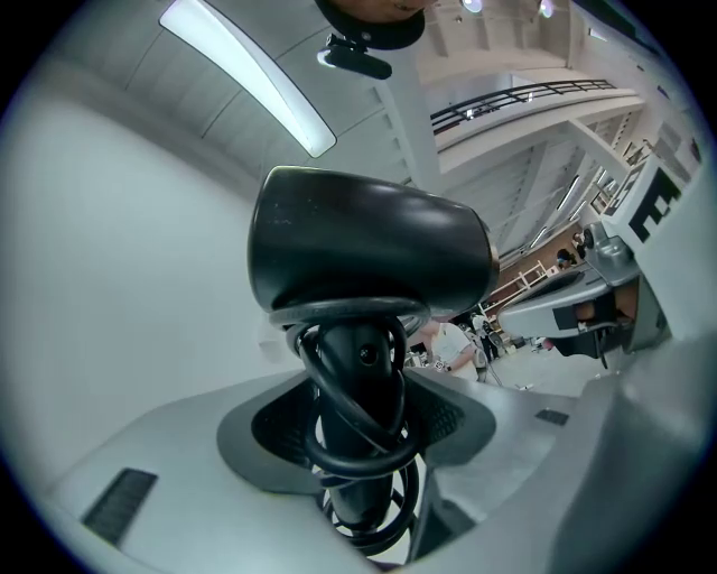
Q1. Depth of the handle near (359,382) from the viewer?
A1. 8.6 centimeters

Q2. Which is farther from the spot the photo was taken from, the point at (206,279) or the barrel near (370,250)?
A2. the point at (206,279)

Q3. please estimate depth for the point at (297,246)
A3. 7.5 centimeters

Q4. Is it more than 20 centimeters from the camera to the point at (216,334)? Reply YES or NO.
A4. YES

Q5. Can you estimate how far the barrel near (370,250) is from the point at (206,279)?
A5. 72.3 centimeters

